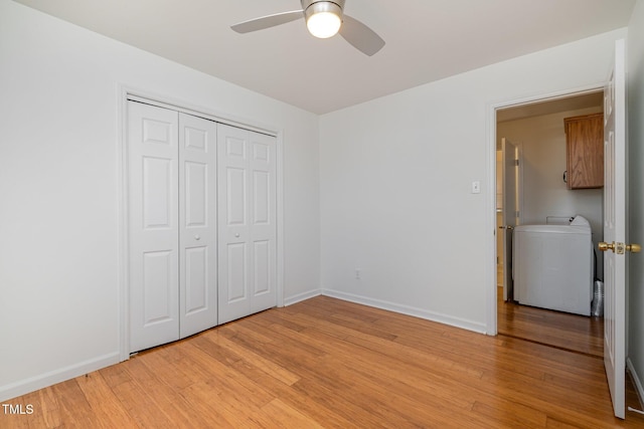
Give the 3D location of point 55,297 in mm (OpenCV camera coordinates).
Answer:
(-1756, 551, 1942)

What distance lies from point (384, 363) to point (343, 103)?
2.78 meters

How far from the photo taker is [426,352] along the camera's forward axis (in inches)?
91.0

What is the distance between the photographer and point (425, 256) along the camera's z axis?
3025 millimetres

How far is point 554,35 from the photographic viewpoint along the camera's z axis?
2.14 meters

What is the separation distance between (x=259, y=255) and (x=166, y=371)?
1404mm

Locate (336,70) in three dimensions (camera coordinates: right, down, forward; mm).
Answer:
(132, -1300, 2660)

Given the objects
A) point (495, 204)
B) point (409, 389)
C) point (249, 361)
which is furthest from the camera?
point (495, 204)

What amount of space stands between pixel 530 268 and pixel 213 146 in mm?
3713

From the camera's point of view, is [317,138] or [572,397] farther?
[317,138]

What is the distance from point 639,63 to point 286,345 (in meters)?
3.06

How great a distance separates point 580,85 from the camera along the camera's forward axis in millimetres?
2236

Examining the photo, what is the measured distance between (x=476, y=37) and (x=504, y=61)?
0.57m

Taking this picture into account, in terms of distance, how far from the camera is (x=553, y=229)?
127 inches

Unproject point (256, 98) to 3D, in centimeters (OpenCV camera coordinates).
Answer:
(-71, -124, 316)

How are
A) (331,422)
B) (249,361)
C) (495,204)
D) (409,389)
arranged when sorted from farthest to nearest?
(495,204)
(249,361)
(409,389)
(331,422)

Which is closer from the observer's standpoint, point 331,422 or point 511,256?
point 331,422

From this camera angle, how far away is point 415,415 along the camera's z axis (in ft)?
5.26

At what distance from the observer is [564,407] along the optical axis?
165cm

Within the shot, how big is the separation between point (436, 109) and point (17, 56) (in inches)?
126

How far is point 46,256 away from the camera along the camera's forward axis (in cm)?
191

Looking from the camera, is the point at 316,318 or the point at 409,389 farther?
the point at 316,318

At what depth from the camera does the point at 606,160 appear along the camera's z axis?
1.95m
